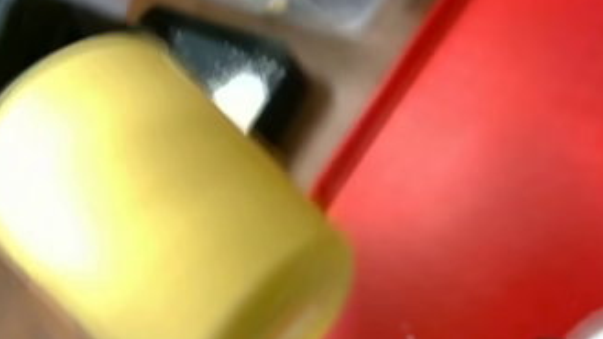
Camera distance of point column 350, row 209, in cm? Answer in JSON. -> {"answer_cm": 43.9}
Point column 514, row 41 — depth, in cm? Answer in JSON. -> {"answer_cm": 41.7}
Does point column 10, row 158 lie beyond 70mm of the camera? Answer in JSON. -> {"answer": true}
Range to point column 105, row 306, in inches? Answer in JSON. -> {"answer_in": 5.1}
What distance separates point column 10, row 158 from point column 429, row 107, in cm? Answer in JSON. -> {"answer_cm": 34.4}
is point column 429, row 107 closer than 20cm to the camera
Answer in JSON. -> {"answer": false}
